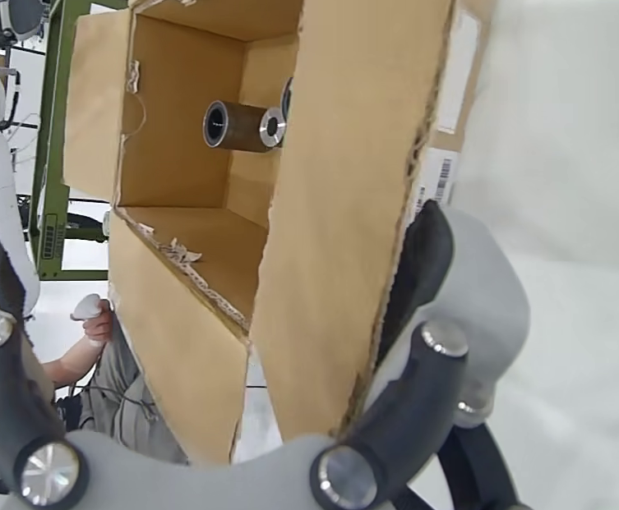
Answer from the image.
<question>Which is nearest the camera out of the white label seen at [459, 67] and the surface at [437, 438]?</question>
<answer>surface at [437, 438]</answer>
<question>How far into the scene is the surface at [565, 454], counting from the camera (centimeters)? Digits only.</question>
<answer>27.2</answer>
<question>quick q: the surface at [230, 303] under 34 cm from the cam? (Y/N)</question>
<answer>Y</answer>
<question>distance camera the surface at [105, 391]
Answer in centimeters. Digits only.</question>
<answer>84.2</answer>
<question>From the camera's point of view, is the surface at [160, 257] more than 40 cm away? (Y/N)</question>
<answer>N</answer>
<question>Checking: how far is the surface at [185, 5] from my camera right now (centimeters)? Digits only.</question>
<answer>32.9</answer>
